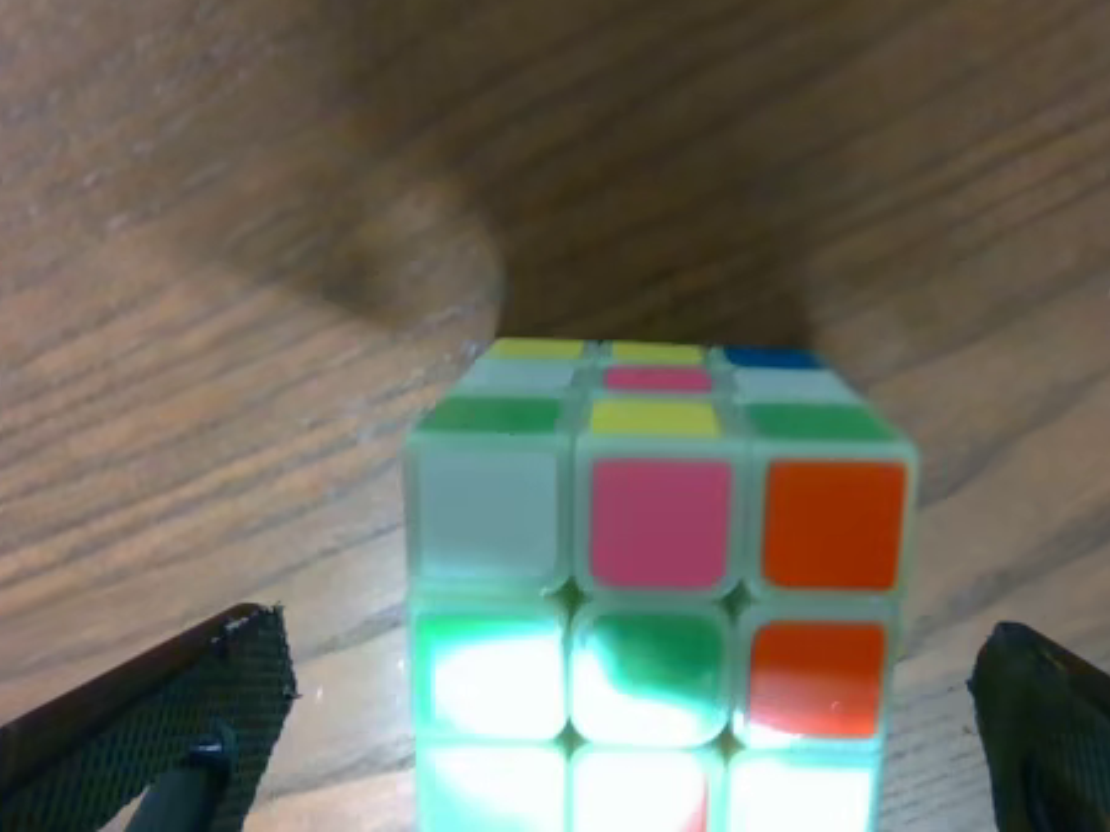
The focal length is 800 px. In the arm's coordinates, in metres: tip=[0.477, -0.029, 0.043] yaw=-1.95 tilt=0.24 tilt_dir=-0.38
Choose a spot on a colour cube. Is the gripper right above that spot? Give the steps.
Colour cube: at (663, 488)
Going straight down, the gripper lands at: (623, 678)
Error right in the picture ~ 0.004 m
Error up in the picture ~ 0.025 m
Picture right, in the arm's axes = (cos(yaw), sin(yaw)) = (cos(-1.95), sin(-1.95)) = (-0.370, -0.929)
Picture up, in the arm's axes = (-sin(yaw), cos(yaw)) = (0.929, -0.370)
Move = error right * picture right + error up * picture up = 0.004 * (-0.370, -0.929) + 0.025 * (0.929, -0.370) = (0.022, -0.013) m
New position = tip + move = (0.477, -0.029) + (0.022, -0.013) = (0.499, -0.042) m
Distance to move = sqrt(0.022**2 + (-0.013)**2) = 0.026 m
Lined up (within 0.02 m)? 0.026 >= 0.02, so no
